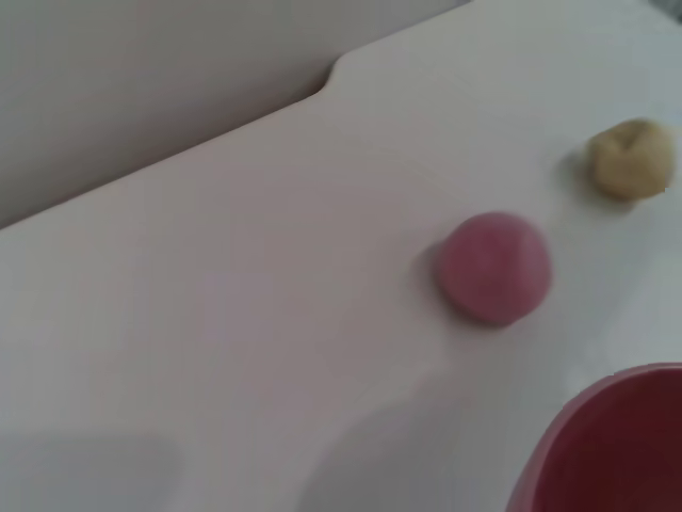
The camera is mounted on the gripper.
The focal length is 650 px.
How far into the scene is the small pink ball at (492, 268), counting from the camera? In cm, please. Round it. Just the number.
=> 35
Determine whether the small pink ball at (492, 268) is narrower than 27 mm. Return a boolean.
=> False
